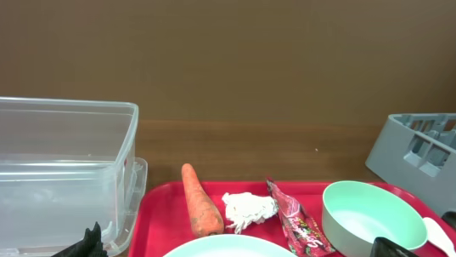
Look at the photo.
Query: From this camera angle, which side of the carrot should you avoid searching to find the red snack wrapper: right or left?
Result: Left
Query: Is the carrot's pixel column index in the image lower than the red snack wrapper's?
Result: Yes
